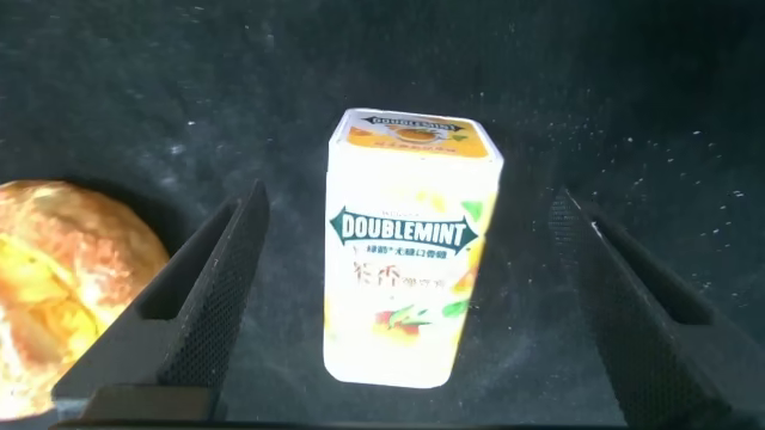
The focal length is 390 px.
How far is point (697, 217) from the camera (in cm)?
13.3
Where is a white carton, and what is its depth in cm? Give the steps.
Position in the image: (404, 245)
Endpoints: (325, 242), (481, 256)
Apparent size = sqrt((481 - 325)**2 + (256 - 242)**2) = 157 px
True size ~ 3.8 cm
Depth = focal length * true size / apparent size = 390 * 3.8 / 157 = 9.4 cm
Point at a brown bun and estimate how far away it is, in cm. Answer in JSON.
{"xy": [66, 281], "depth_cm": 11.7}
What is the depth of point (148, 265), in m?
0.135
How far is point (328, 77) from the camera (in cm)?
11.6
